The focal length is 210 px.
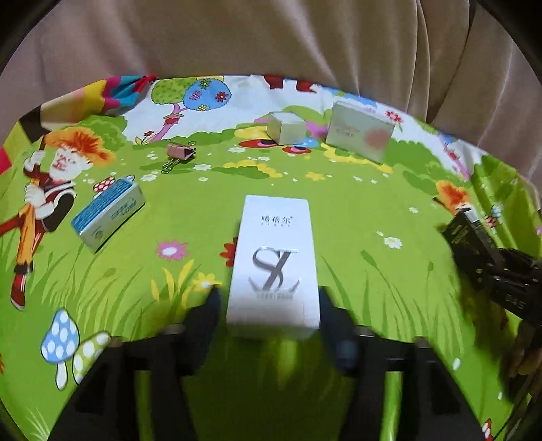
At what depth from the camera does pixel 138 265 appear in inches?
5.20

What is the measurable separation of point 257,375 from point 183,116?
15.52 inches

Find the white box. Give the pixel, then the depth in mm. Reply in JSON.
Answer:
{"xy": [273, 265], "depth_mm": 101}

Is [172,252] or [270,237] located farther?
[172,252]

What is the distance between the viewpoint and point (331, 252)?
5.97 inches

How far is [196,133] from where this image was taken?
0.910ft

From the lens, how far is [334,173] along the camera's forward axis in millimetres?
223

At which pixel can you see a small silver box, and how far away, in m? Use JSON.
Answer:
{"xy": [286, 128], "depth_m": 0.241}

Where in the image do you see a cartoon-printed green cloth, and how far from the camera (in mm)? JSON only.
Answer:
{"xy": [356, 210], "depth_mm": 184}

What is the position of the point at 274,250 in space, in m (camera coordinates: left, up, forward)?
(-0.004, -0.008, 0.107)

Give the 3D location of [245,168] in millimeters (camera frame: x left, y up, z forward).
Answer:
(24, 70, 216)

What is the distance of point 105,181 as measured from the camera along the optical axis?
0.194m

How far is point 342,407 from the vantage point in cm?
8.2

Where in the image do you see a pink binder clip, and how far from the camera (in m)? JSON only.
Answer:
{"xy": [181, 152], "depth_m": 0.212}

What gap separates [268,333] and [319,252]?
0.250ft

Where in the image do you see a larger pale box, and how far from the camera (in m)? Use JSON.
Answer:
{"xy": [358, 135], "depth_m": 0.243}

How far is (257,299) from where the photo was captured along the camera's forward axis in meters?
0.088

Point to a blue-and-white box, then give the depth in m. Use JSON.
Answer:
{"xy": [107, 214], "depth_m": 0.135}

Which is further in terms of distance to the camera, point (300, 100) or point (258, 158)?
point (300, 100)

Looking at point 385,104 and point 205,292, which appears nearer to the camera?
point 205,292

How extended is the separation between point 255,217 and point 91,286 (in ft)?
0.451

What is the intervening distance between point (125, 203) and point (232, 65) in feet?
1.123

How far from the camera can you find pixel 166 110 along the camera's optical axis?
319 mm
